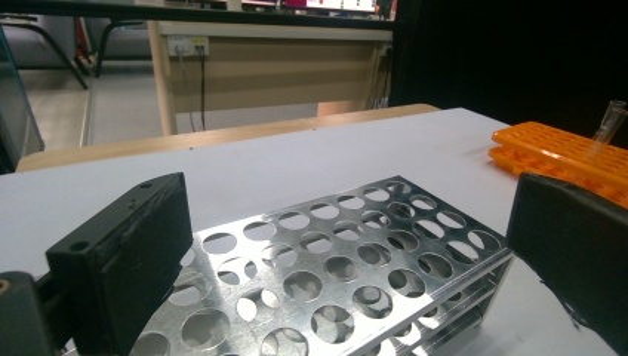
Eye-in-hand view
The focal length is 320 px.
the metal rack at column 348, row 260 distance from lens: 0.172 metres
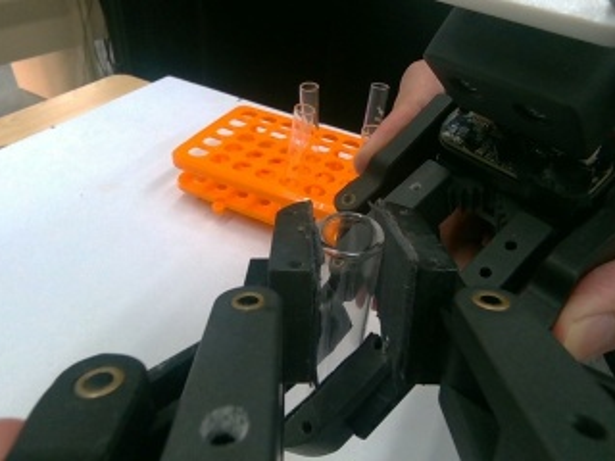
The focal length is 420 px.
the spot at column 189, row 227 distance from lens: 0.358 metres
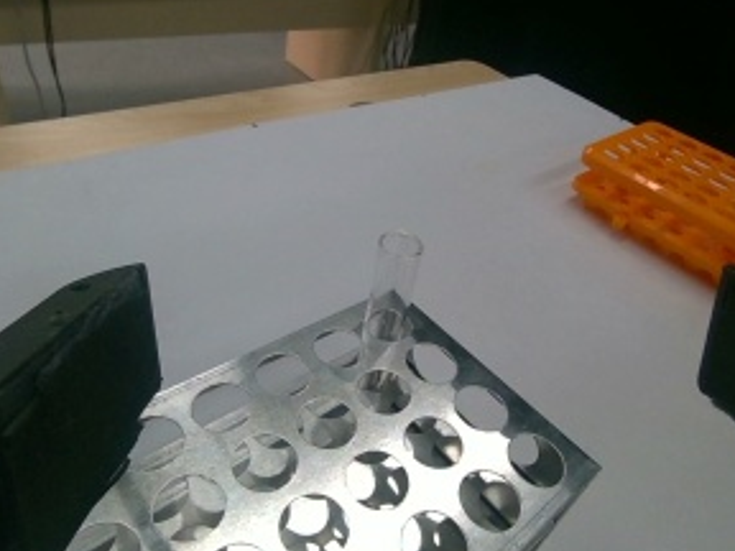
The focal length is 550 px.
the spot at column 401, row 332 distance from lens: 0.206 metres
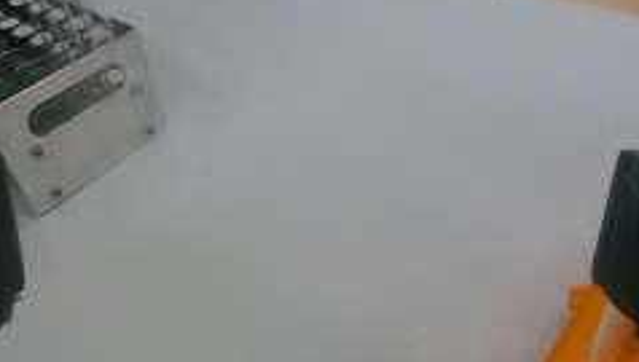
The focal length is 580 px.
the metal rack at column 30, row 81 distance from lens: 0.294 metres
